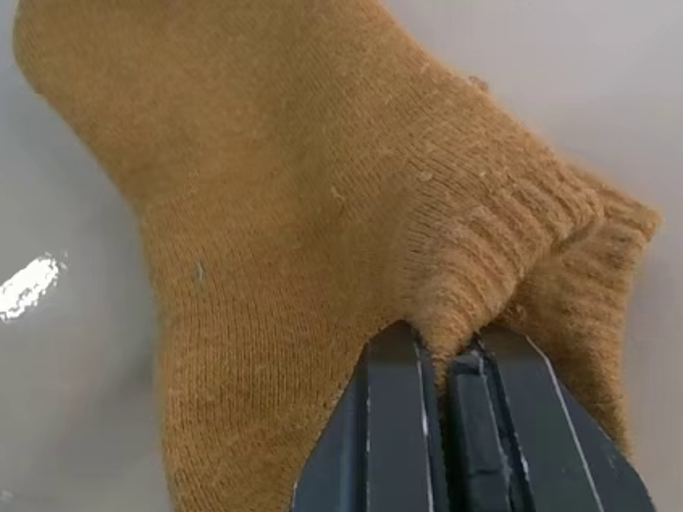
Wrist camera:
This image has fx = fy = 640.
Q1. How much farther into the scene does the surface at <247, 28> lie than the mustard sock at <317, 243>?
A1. 2.5 cm

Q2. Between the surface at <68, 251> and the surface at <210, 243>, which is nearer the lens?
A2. the surface at <210, 243>

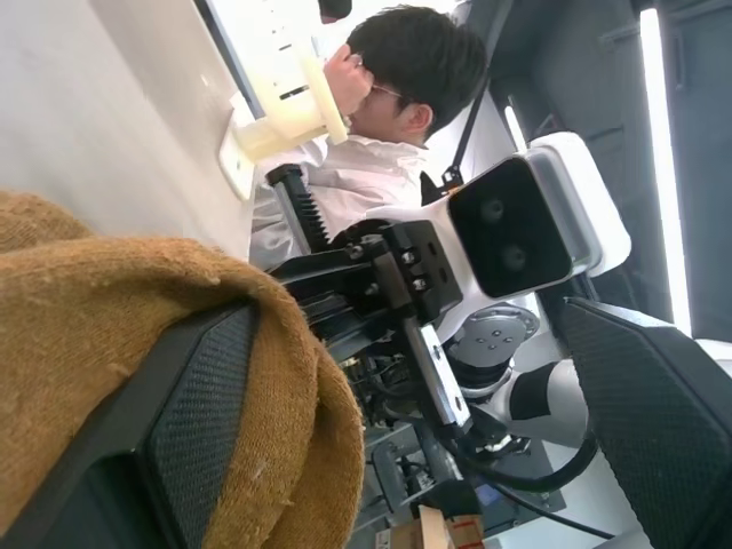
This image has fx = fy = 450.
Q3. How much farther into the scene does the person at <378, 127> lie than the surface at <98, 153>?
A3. 66.6 cm

